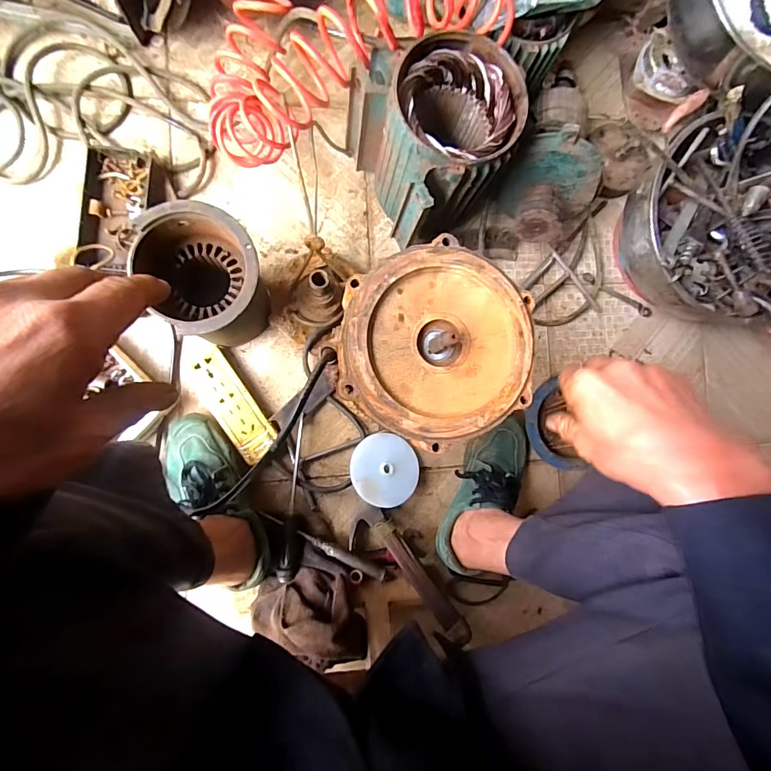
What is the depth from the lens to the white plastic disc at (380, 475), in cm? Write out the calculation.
Opposite edges: (384, 432), (384, 509)
Actual size across the view ~ 11.7 cm
Size in pixels = 509 - 432 = 77 px
Focal length ~ 410 px
Depth = focal length * actual size / size in pixels = 410 * 11.7 / 77 = 62.3 cm
